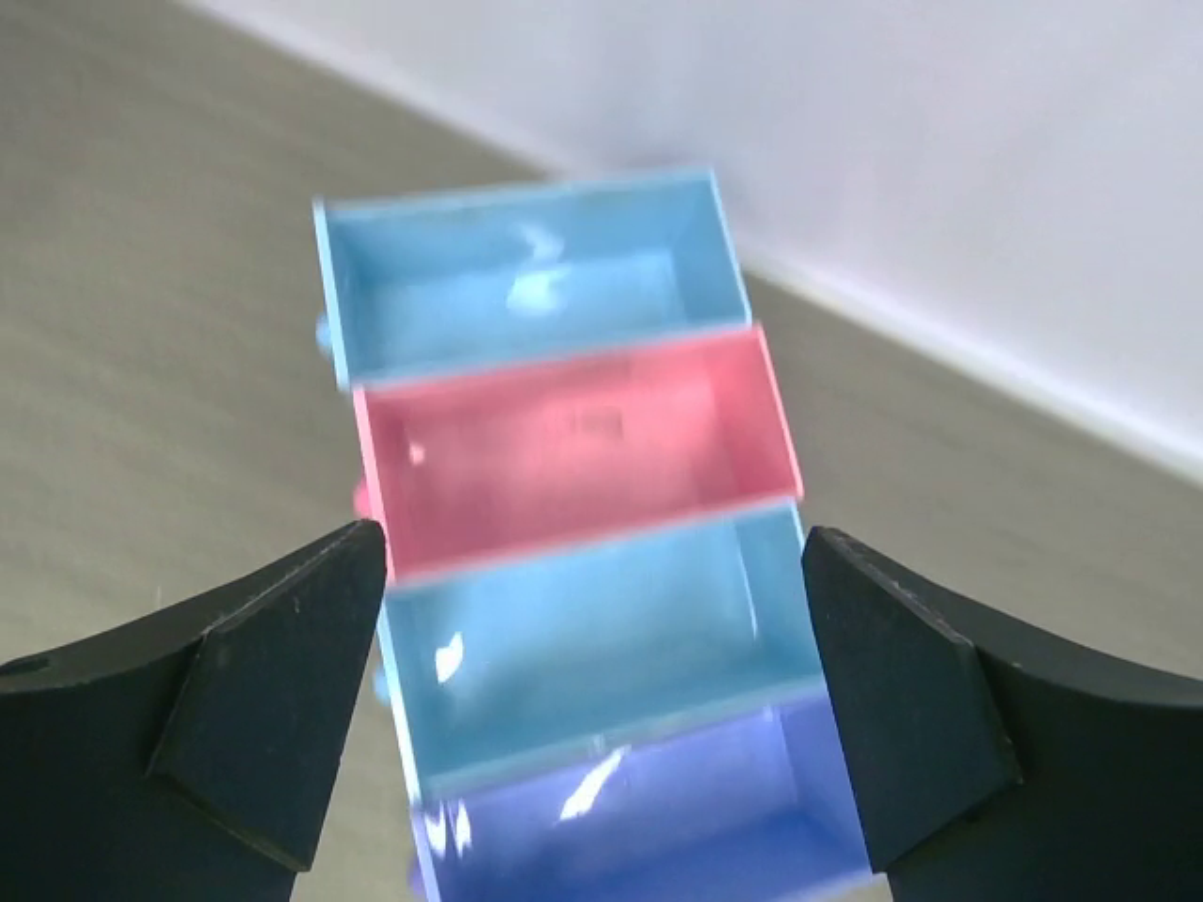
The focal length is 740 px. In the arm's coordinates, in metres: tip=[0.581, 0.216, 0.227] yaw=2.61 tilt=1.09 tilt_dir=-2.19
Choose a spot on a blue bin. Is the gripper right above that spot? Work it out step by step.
Blue bin: at (448, 282)
Where the gripper would land: (527, 578)
Offset right in the image ≈ -0.043 m
Offset up in the image ≈ 0.143 m
Image right, in the arm's axes = (cos(yaw), sin(yaw)) = (cos(2.61), sin(2.61)) = (-0.862, 0.507)
Image up, in the arm's axes = (-sin(yaw), cos(yaw)) = (-0.507, -0.862)
Move = offset right × image right + offset up × image up = -0.043 × (-0.862, 0.507) + 0.143 × (-0.507, -0.862) = (-0.035, -0.145) m
Goal = tip + move = (0.581, 0.216) + (-0.035, -0.145) = (0.546, 0.071) m
Length of the move = √((-0.035)² + (-0.145)²) = 0.149 m
Lined up (within 0.02 m)? 0.149 ≥ 0.02, so no
